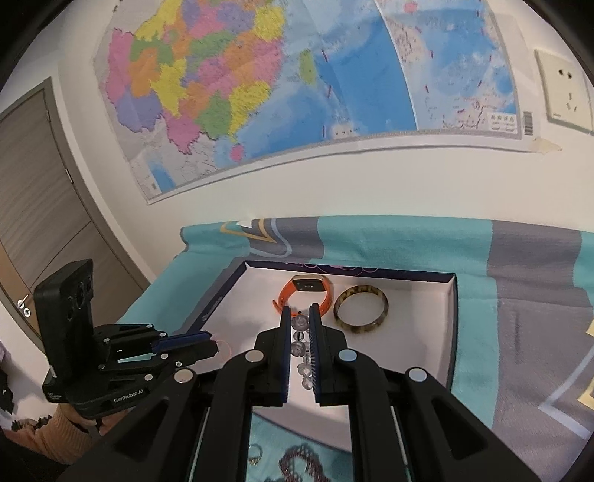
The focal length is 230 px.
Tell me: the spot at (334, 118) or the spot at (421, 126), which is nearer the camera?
The spot at (421, 126)
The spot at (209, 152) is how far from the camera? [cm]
36.9 centimeters
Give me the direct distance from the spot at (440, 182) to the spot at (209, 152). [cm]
38.1 centimeters
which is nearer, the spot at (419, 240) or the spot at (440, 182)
The spot at (440, 182)
